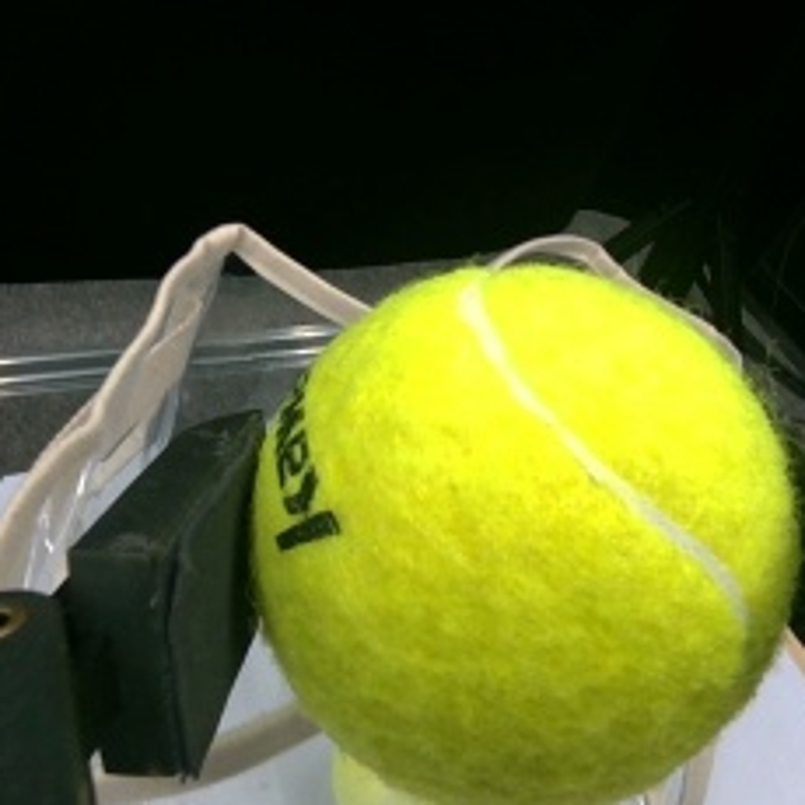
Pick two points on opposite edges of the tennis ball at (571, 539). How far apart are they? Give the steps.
Actual size ≈ 5.9 cm
Edge pixels: (253, 539), (796, 539)
Size in the image = 796 − 253 = 543 px
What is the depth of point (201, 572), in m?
0.07
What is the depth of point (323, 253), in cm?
138.7
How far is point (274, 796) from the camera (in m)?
0.32
